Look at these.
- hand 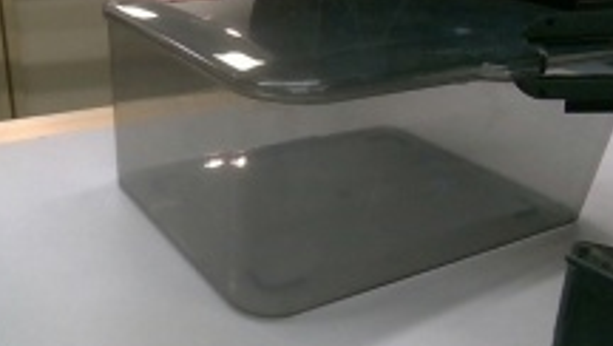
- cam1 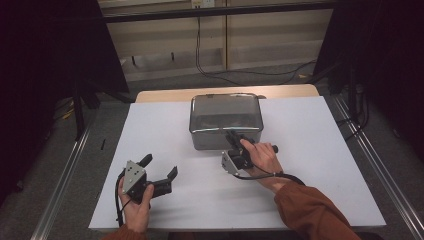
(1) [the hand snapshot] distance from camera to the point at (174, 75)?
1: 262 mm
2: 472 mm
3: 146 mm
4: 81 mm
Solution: 1
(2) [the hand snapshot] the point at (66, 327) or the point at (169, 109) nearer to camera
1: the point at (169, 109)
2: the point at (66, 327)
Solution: 2
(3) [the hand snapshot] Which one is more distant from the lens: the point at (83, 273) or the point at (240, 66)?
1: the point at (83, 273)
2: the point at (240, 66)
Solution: 1
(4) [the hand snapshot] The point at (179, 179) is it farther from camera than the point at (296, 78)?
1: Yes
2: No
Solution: 1
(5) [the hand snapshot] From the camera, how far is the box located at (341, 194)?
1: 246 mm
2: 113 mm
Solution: 1
